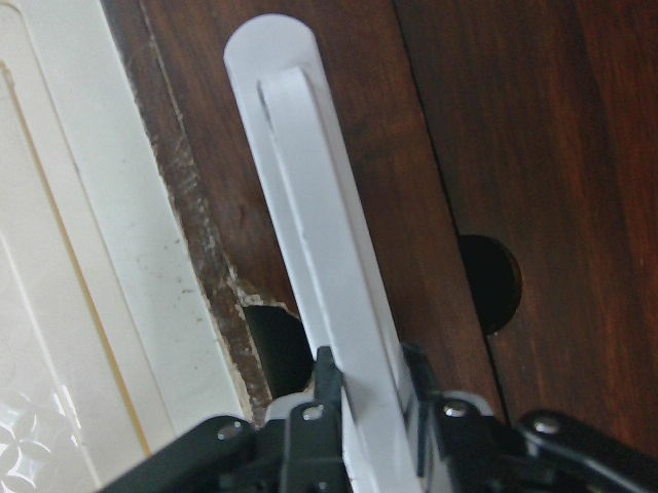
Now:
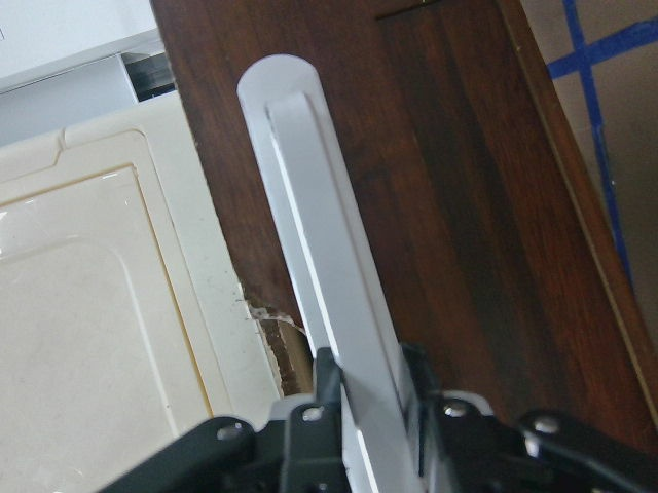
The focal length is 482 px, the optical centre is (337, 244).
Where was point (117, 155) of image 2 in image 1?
out of view
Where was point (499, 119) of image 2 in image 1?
[606, 18]
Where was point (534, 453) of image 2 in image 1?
on the gripper
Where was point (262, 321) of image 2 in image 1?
[223, 328]
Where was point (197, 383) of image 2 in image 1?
[126, 410]
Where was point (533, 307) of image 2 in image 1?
[622, 312]
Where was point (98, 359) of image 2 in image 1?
out of view
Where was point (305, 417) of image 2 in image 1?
on the gripper
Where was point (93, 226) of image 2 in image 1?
out of view
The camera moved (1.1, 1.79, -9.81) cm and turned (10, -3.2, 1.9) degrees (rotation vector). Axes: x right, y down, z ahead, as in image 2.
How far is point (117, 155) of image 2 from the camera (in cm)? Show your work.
In image 1: out of view, so can't triangulate
Estimated depth ≈ 27.7 cm
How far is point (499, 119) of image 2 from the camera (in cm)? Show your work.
In image 1: (606, 18)
Lens distortion: small
Corrected for the turn = (606, 18) rotated by (-10, 3.2, -1.9) degrees = (617, 100)
Disparity in x = 617 - 499 = 118 px
Pixels from centre = 617 - 337 = 280 px
Depth = (focal length · move right - pixels from centre · move ahead) / disparity = (482 · 1.1 - 280 · (-9.81)) / 118 = (530.2 - (-2746.8)) / 118 = 3277 / 118 = 27.8 cm
